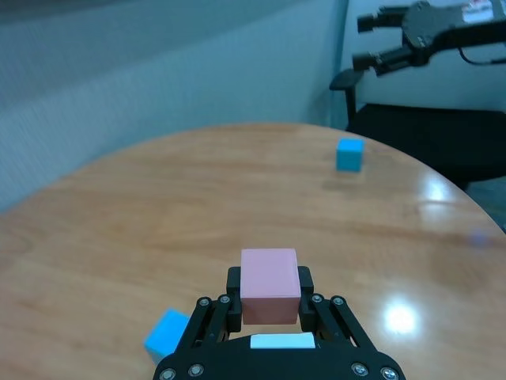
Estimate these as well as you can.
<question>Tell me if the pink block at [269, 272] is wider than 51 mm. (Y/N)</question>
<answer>N</answer>
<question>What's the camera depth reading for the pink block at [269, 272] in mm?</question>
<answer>approximately 161 mm</answer>
